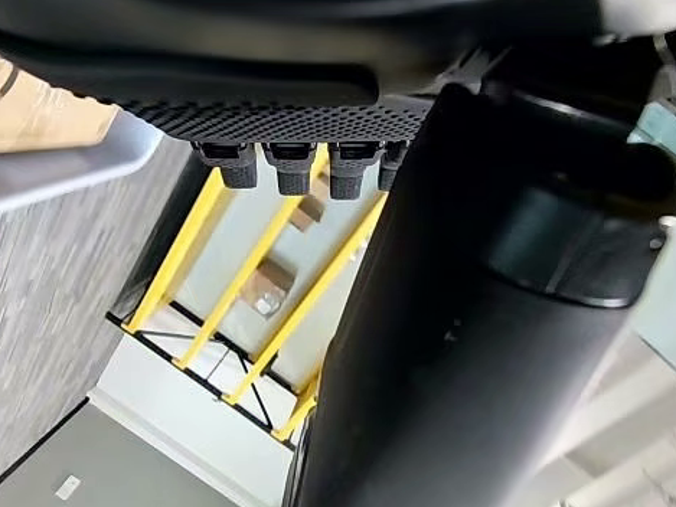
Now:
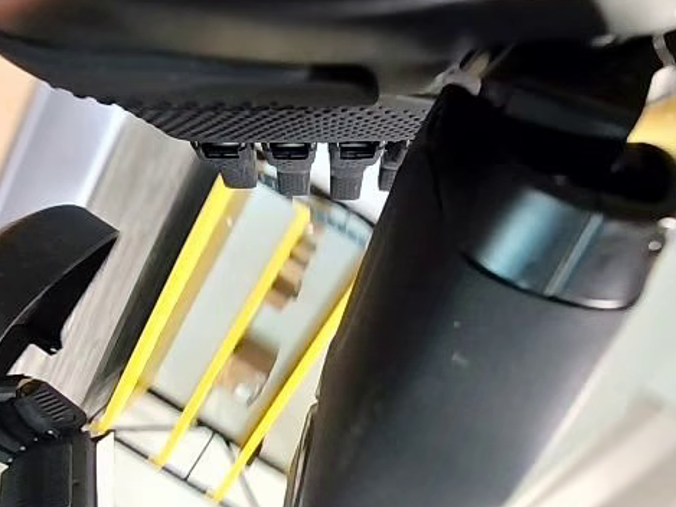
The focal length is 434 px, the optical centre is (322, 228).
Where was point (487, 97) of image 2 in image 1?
on the gripper
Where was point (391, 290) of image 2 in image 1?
on the gripper
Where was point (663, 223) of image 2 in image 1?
on the gripper
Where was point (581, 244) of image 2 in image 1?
on the gripper
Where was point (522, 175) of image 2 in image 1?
on the gripper
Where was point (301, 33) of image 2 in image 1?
on the gripper
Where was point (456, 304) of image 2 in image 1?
on the gripper
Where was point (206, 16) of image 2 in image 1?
on the gripper
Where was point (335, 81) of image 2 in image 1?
on the gripper
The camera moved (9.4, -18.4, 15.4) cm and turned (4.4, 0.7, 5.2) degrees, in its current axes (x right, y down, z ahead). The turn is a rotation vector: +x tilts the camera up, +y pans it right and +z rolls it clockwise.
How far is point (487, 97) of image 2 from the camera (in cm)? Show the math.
Match in image 1: it moves with the camera, so can't triangulate
Depth: about 5.4 cm
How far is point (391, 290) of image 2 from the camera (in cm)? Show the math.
Match in image 1: it moves with the camera, so can't triangulate
Depth: about 6.4 cm
